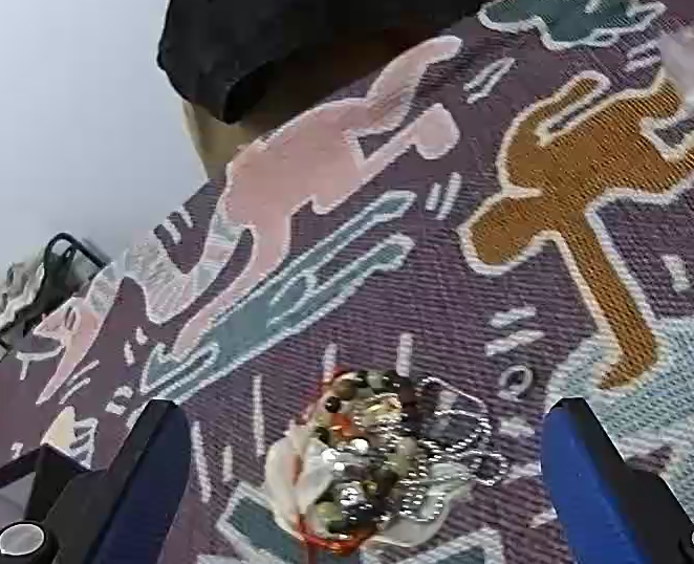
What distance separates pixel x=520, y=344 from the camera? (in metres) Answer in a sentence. Looking through the camera, pixel x=520, y=344 is about 0.253m away.
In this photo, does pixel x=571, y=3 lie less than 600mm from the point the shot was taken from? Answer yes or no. Yes.
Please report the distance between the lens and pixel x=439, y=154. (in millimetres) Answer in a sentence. Measured from the camera, pixel x=439, y=154 is 374mm away.
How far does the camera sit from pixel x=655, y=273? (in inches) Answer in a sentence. Along the camera's viewing axis, pixel x=655, y=273 is 9.0in out.
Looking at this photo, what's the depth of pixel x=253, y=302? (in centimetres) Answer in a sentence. The range from the camera to pixel x=253, y=302 is 40.1cm.
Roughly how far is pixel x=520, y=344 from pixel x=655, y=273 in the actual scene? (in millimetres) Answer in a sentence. The 3D distance between pixel x=520, y=344 and pixel x=655, y=273 comes to 61mm.
